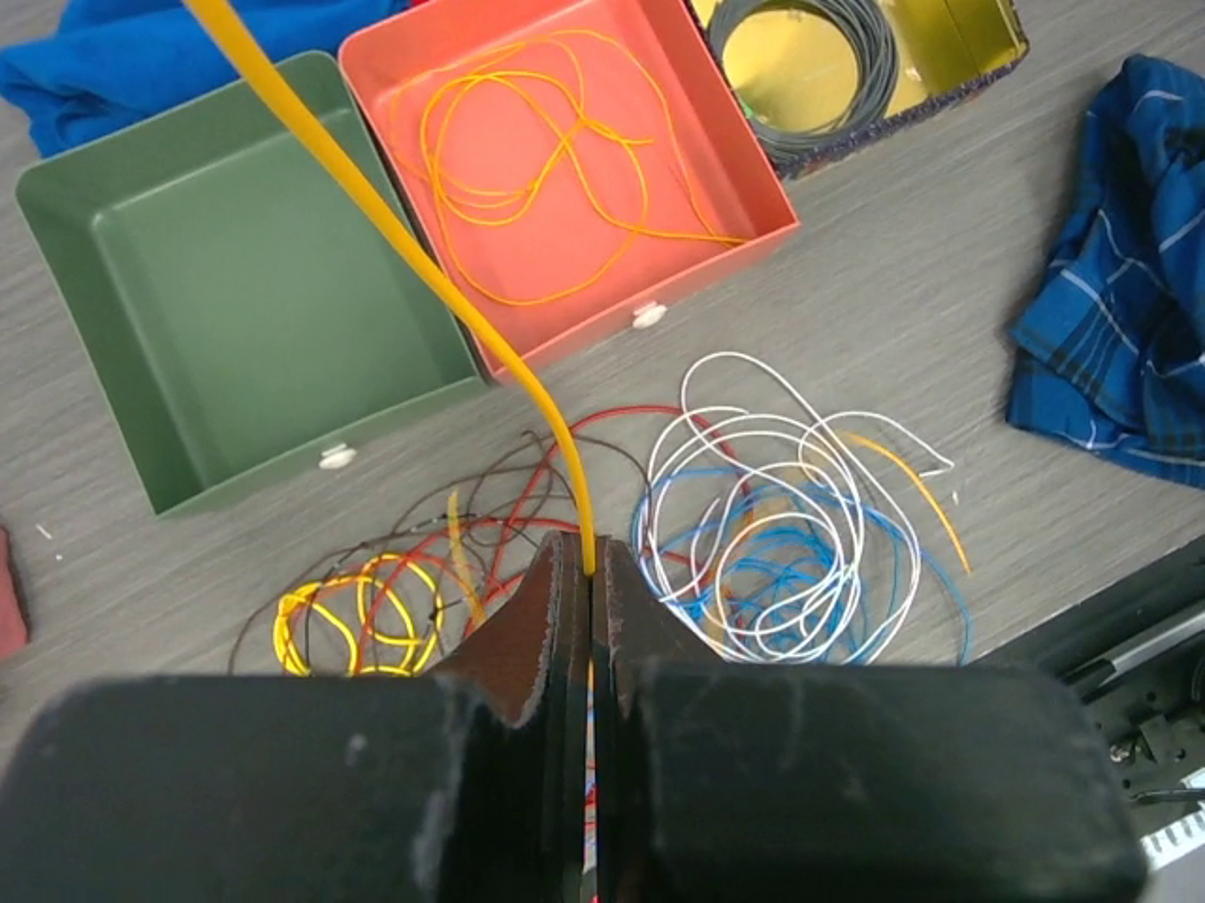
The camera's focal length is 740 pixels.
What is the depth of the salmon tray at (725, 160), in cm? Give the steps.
Actual size ≈ 19.2 cm
Opposite edges: (415, 218), (714, 64)
Apparent size = √((714 − 415)² + (218 − 64)²) = 336 px
Depth = focal length × actual size / apparent size = 740 × 19.2 / 336 = 42.3 cm
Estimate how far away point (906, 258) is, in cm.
45.8
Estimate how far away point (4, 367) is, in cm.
43.4
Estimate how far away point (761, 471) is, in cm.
45.2
